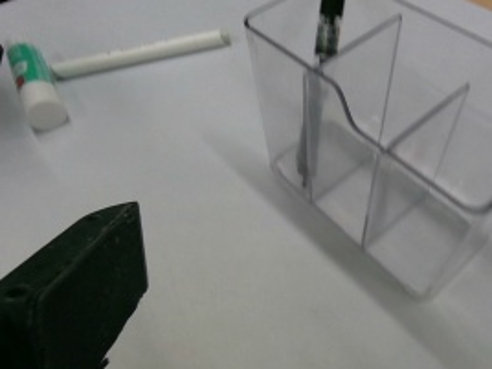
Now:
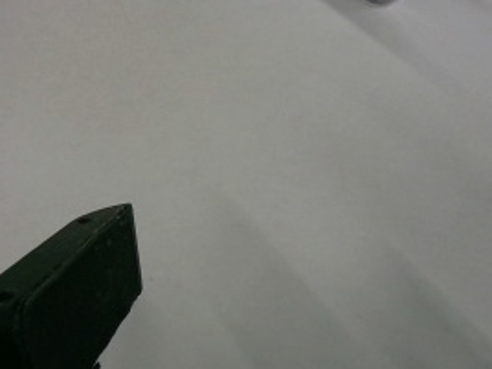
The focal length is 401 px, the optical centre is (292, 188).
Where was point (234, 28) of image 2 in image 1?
[287, 341]
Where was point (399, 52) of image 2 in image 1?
[450, 364]
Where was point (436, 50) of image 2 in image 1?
[487, 357]
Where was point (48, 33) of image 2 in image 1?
[117, 360]
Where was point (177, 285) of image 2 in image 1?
out of view
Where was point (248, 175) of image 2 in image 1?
out of view
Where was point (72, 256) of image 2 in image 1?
on the gripper
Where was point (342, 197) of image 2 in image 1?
out of view
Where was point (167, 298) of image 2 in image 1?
out of view
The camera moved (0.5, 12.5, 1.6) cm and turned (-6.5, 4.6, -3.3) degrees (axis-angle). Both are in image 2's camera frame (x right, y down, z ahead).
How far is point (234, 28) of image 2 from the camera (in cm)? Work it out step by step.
In image 1: (287, 341)
Lens distortion: small
Corrected for the turn = (287, 341) rotated by (6.5, -4.6, 3.3) degrees = (248, 290)
Disparity in y = 290 - 28 = 262 px
Pixels from centre = 290 - 188 = 102 px
Depth = (focal length * move down - pixels from centre * move ahead) / disparity = (401 * 12.5 - 102 * 1.6) / 262 = (5012.5 - 163.2) / 262 = 4849.3 / 262 = 18.5 cm
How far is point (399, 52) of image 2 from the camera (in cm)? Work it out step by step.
In image 1: (450, 364)
Lens distortion: small
Corrected for the turn = (450, 364) rotated by (6.5, -4.6, 3.3) degrees = (400, 316)
Disparity in y = 316 - 52 = 264 px
Pixels from centre = 316 - 188 = 128 px
Depth = (focal length * move down - pixels from centre * move ahead) / disparity = (401 * 12.5 - 128 * 1.6) / 264 = (5012.5 - 204.8) / 264 = 4807.7 / 264 = 18.2 cm
